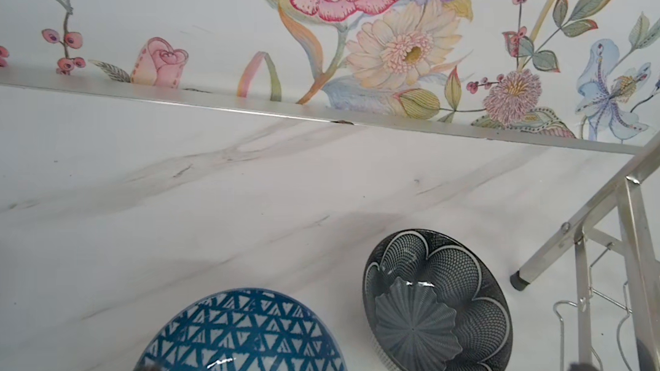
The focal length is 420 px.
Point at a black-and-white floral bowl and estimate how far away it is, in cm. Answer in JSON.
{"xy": [435, 304], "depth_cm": 34.1}
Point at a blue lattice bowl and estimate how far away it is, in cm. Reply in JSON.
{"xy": [246, 355], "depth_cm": 27.1}
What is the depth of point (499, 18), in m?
0.501
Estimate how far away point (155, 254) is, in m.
0.313
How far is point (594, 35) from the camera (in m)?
0.552
